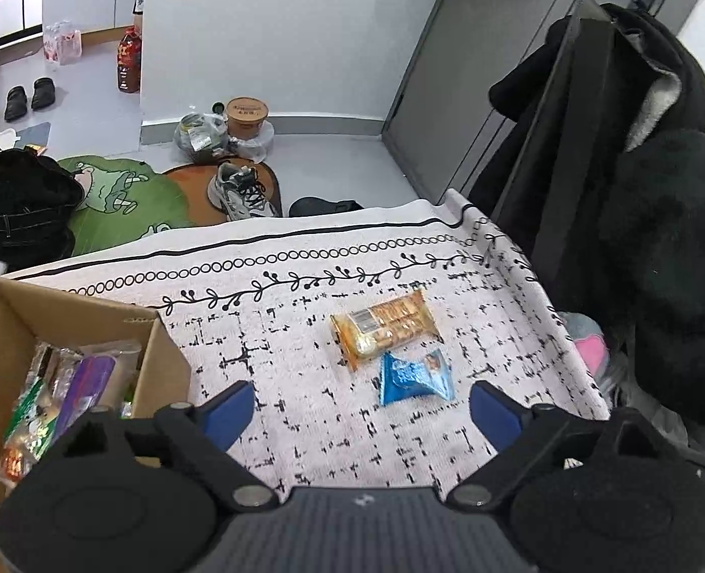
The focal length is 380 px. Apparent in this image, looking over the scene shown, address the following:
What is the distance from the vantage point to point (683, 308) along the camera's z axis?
26.0 cm

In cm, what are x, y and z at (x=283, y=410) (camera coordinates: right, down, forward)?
(-5.4, 9.6, 27.8)

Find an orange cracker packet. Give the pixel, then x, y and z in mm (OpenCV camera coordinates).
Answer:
[386,324], at (28, 31, 311)

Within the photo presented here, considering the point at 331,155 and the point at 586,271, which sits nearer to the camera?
the point at 586,271

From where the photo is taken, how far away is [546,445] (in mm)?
72

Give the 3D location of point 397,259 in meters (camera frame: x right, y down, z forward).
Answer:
(0.046, -0.028, 0.388)

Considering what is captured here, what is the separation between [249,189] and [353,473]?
0.806 metres

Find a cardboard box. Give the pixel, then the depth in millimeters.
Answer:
(162, 358), 201 millimeters

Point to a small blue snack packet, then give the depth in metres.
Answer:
(416, 377), 0.284 metres

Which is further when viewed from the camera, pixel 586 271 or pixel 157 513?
pixel 586 271

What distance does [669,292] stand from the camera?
0.264 m

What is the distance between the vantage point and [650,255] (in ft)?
0.905

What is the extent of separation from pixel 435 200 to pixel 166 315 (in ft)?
3.510

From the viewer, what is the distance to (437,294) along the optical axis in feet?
1.236

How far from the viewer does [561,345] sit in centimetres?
32.4

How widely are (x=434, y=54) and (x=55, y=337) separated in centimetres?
129.7

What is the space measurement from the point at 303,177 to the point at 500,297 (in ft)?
3.017

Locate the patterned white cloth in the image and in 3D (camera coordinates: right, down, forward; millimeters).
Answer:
[316, 414], at (-28, 100, 283)

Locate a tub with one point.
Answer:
[248,115]

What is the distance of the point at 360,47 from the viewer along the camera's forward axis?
109.1cm

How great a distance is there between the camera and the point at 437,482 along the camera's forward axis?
269 millimetres

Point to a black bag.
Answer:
(13,206)
